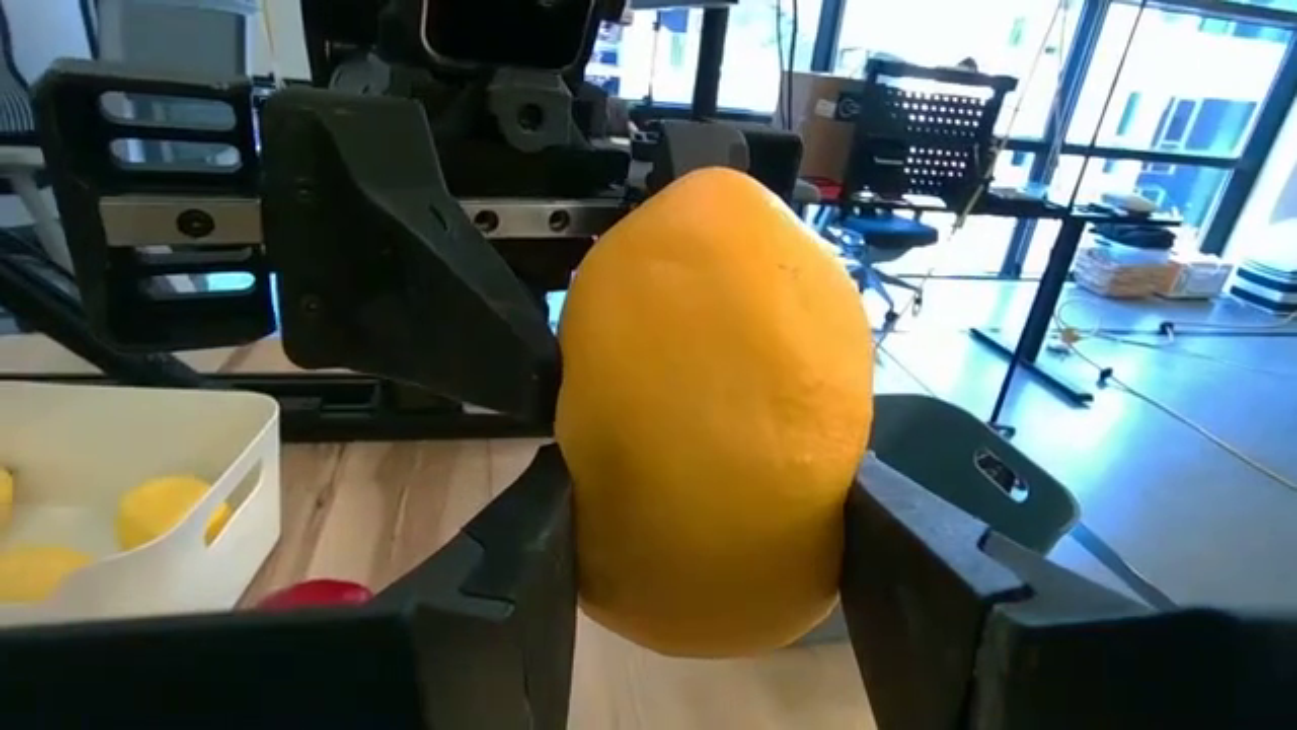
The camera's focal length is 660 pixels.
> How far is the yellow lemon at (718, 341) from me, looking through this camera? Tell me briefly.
The yellow lemon at (718, 341) is at a depth of 8.6 cm.
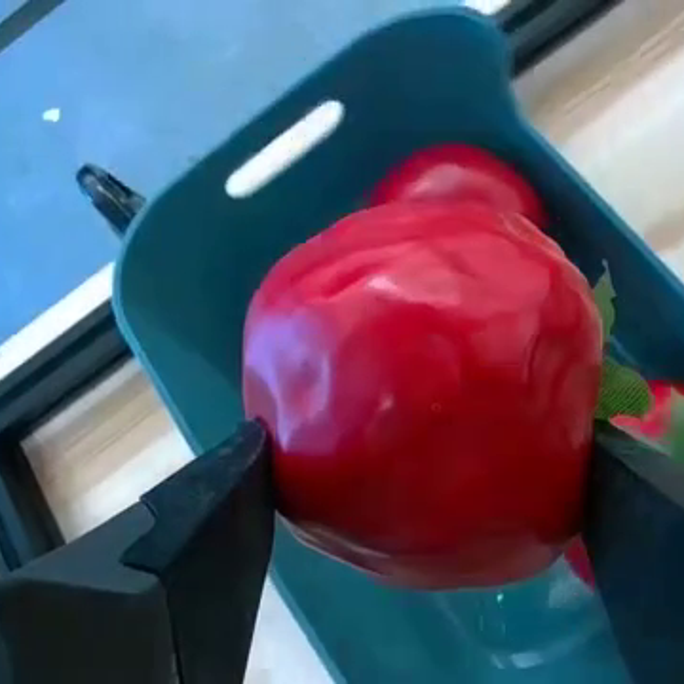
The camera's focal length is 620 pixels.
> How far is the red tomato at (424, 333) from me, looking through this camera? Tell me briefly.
The red tomato at (424, 333) is at a depth of 8.0 cm.
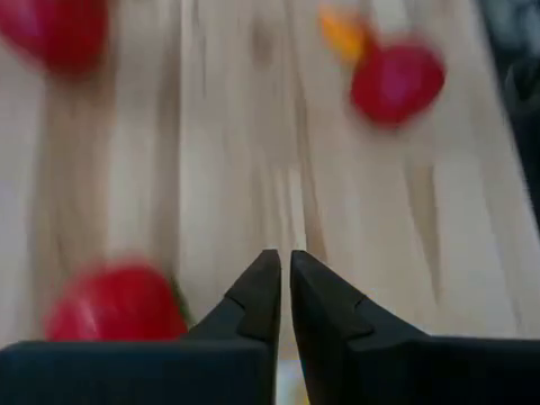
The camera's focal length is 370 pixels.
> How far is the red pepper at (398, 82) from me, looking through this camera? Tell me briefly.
The red pepper at (398, 82) is at a depth of 25.7 cm.
